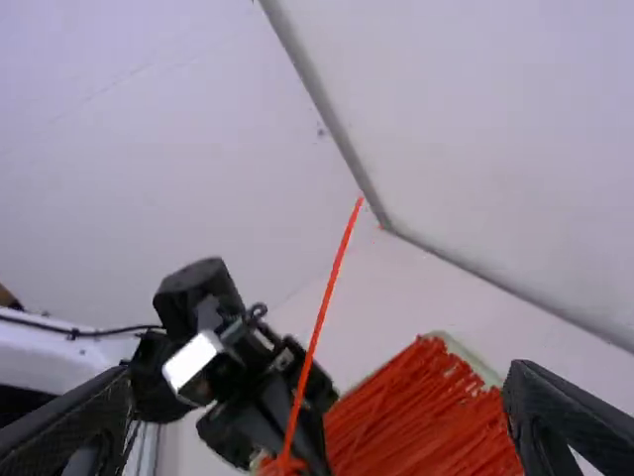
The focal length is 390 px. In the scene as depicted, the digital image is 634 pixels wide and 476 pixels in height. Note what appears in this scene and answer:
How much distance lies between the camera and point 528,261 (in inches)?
22.69

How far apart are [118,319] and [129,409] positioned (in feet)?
2.962

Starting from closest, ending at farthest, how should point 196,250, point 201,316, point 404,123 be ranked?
point 201,316, point 404,123, point 196,250

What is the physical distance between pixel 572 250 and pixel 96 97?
0.861 metres

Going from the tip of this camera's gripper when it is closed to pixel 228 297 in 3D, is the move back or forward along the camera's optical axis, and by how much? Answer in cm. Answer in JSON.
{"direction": "forward", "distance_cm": 24.5}

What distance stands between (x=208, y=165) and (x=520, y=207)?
63.2cm

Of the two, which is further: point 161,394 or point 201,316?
point 161,394

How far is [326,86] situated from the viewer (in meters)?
0.879

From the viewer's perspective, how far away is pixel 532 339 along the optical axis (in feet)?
1.772

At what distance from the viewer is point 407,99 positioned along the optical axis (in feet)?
2.034

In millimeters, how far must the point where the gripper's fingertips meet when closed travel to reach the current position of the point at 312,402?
241

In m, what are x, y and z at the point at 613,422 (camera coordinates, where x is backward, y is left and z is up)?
(-0.063, -0.048, -0.030)

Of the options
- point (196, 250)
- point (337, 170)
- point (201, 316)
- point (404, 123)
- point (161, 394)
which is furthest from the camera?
point (337, 170)

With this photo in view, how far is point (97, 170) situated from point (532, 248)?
0.816 meters

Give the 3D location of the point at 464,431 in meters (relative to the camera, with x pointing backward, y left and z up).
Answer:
(-0.466, -0.176, -0.229)

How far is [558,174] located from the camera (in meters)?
0.437

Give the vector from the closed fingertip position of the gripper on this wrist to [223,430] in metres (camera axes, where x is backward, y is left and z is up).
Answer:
(-0.186, 0.070, -0.102)

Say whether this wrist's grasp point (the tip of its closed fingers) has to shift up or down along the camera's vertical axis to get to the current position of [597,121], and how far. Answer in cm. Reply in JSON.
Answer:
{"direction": "up", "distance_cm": 14.8}

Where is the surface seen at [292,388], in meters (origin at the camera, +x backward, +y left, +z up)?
(-0.297, 0.020, -0.111)

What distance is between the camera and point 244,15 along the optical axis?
80.8 cm

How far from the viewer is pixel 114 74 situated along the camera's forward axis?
2.503 ft

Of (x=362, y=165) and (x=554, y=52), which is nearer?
(x=554, y=52)

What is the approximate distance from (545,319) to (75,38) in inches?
37.37

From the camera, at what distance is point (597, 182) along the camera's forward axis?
0.396 metres

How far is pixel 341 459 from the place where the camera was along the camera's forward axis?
521 millimetres

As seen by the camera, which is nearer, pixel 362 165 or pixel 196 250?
pixel 196 250

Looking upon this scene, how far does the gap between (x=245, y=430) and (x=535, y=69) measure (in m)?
0.427
